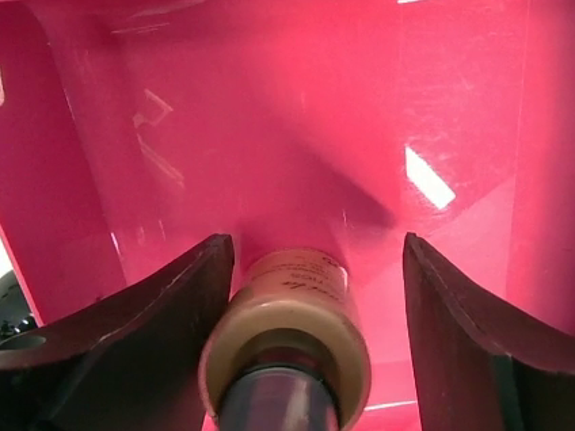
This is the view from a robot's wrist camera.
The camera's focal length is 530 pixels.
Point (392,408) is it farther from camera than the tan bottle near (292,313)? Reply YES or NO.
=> YES
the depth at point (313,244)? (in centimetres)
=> 15.6
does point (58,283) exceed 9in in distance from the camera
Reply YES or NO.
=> NO
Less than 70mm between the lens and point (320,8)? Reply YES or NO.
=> NO
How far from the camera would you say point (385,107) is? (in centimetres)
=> 13.4
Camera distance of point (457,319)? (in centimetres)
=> 8.3
